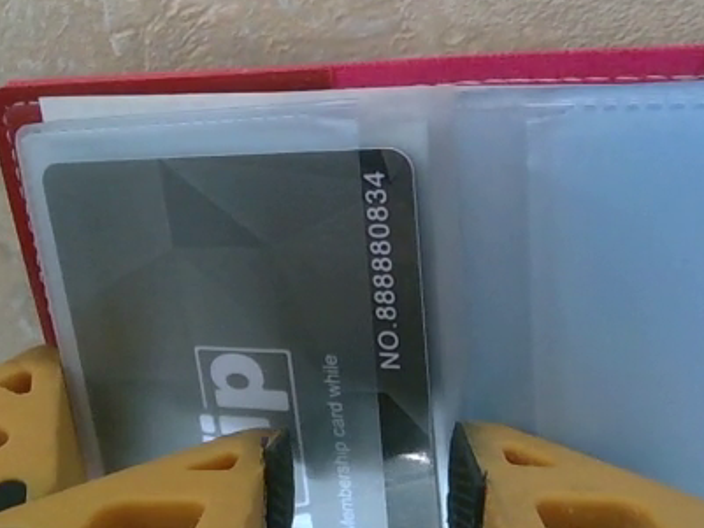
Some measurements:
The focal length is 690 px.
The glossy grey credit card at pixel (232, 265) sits 94 mm from the camera.
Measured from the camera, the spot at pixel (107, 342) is 105 mm away.
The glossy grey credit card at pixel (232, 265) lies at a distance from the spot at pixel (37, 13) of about 51 mm.
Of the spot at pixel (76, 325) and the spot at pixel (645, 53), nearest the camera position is the spot at pixel (645, 53).
